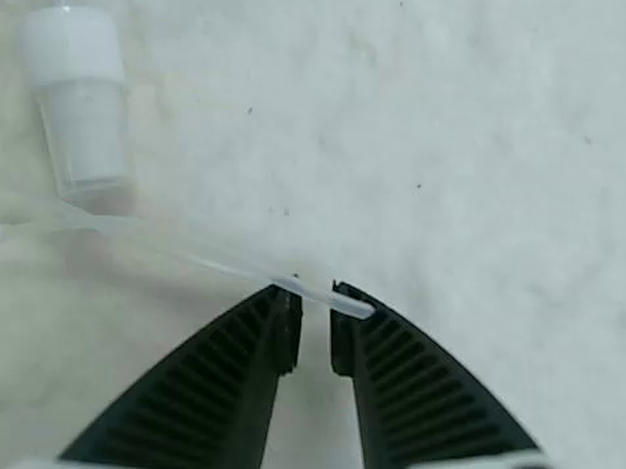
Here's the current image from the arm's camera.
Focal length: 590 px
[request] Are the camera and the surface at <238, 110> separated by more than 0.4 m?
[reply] no
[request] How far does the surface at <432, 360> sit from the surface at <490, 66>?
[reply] ~0.10 m
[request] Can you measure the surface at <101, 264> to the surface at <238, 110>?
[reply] ~0.06 m
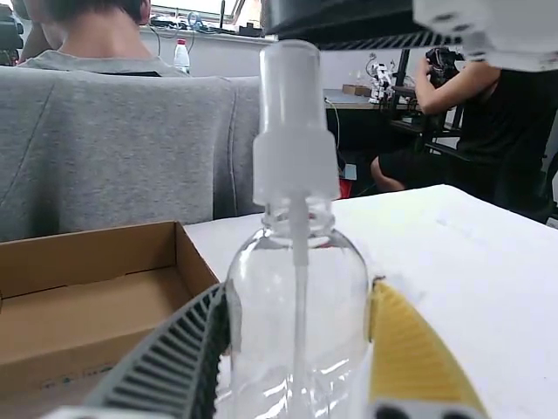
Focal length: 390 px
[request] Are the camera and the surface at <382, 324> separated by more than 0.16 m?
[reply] no
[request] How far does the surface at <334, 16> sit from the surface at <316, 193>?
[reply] ~0.07 m
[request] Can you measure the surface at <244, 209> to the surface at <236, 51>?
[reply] ~2.35 m
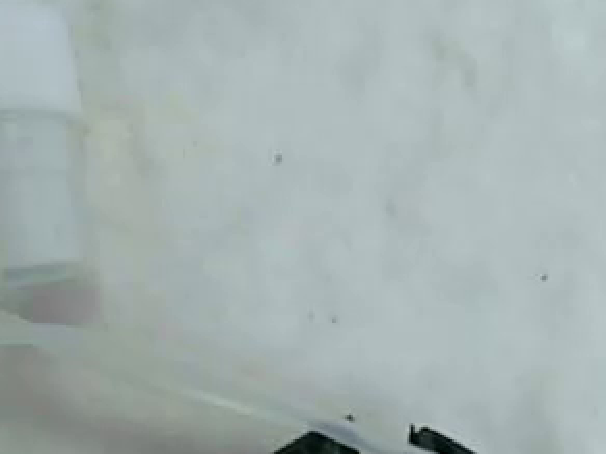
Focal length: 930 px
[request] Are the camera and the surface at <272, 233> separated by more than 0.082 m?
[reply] yes
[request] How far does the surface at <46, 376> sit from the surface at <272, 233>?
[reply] ~0.05 m
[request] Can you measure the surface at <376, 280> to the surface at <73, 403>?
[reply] ~0.06 m
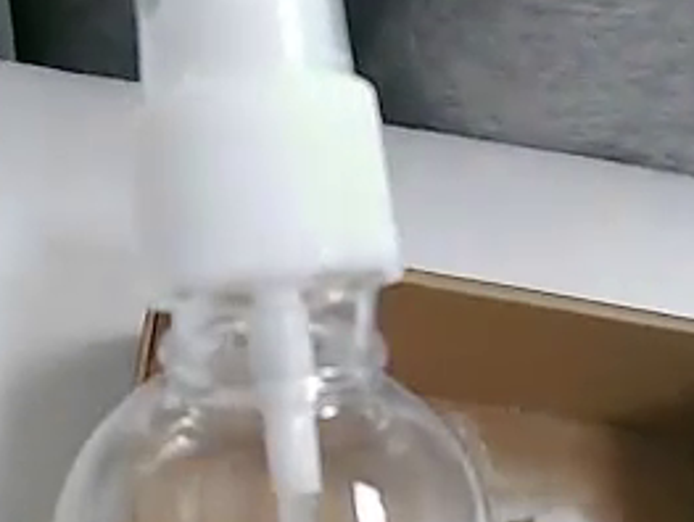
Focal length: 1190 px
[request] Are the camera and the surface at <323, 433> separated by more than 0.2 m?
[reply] no
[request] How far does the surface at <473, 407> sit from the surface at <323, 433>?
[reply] ~0.21 m
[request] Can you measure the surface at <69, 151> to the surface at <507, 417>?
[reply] ~0.14 m
